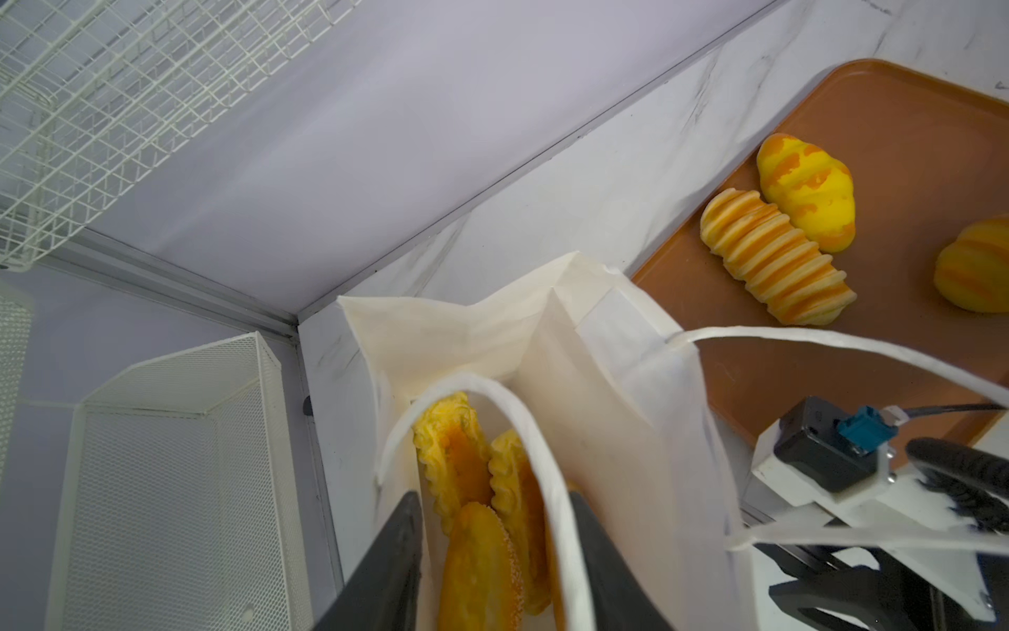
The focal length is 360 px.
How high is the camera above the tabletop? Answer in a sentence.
It's 40 cm up.

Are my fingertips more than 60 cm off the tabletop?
no

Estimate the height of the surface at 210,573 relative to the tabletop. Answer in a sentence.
It's 13 cm up.

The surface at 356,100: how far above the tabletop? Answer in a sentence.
It's 18 cm up.

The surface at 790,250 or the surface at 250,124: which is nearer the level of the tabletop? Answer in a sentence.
The surface at 790,250 is lower.

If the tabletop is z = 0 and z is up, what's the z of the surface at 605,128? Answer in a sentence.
It's 0 cm up.

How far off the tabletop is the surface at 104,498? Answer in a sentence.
It's 21 cm up.

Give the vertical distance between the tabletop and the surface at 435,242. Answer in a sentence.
Its height is 0 cm.

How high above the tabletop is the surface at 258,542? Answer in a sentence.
Its height is 13 cm.

